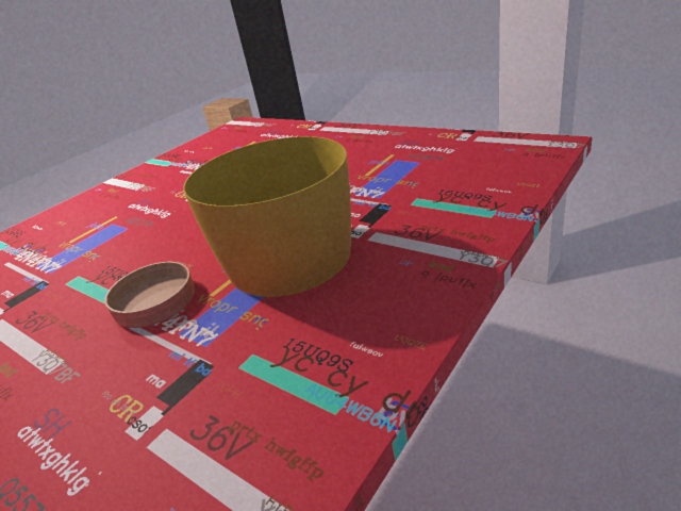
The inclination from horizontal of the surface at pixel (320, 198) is 87 degrees.
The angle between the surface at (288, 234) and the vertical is 5 degrees.
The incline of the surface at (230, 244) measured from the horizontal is 84 degrees.
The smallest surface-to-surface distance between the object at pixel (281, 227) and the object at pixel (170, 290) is 1.7 in.
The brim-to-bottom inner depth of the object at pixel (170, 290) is 0.9 in.
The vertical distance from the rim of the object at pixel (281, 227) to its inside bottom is 5.4 in.
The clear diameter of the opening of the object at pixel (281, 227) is 8.2 in.
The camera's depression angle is 32 degrees.
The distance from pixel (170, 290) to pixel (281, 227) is 8.6 in.
